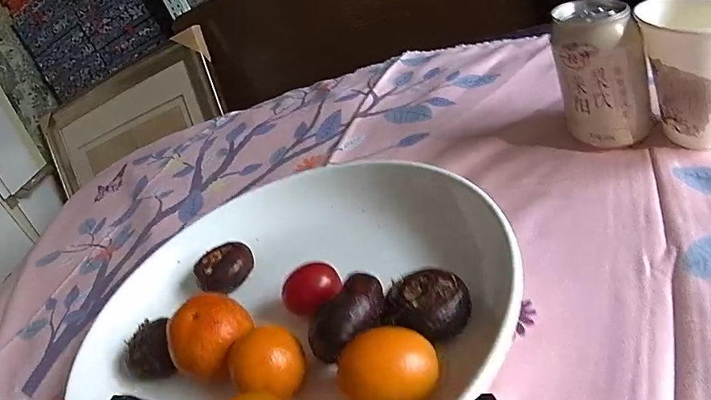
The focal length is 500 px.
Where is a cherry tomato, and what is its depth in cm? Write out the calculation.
Location: (312, 283)
Edge pixels: (285, 307), (333, 267)
Size in pixels = √((333 − 285)² + (307 − 267)²) = 62 px
Actual size ≈ 3.2 cm
Distance = focal length × actual size ÷ size in pixels = 500 × 3.2 ÷ 62 = 25.8 cm
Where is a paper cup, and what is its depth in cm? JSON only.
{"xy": [688, 33], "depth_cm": 18.4}
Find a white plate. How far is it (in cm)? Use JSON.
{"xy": [380, 218], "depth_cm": 30.9}
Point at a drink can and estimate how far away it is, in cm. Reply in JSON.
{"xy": [598, 51], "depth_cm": 23.5}
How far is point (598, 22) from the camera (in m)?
0.229
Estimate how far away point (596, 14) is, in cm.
23.7
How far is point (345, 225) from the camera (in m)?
0.321
